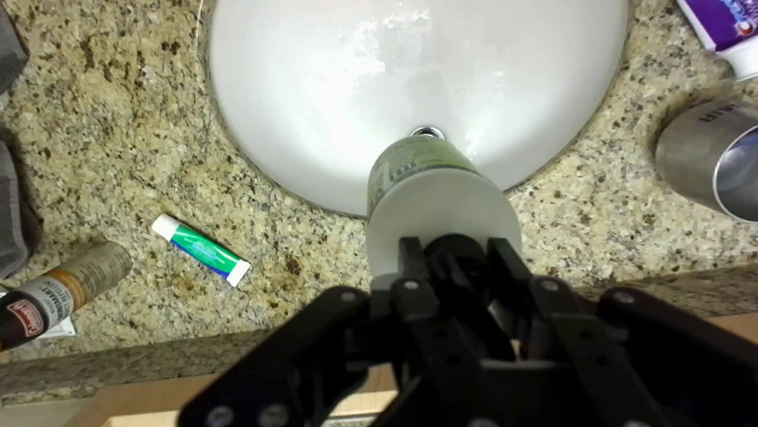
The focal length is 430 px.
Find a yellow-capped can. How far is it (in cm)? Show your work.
Position in the image: (74, 287)
Edge pixels: (48, 272), (70, 314)
Size in pixels = √((70 - 48)² + (314 - 272)²) = 47 px
Physical size ≈ 5.0 cm
Depth = focal length × physical size / size in pixels = 430 × 5.0 / 47 = 45.7 cm
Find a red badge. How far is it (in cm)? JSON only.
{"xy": [26, 317], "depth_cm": 42.1}
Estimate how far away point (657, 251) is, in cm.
45.2
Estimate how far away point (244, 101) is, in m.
0.470
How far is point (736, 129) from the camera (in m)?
0.311
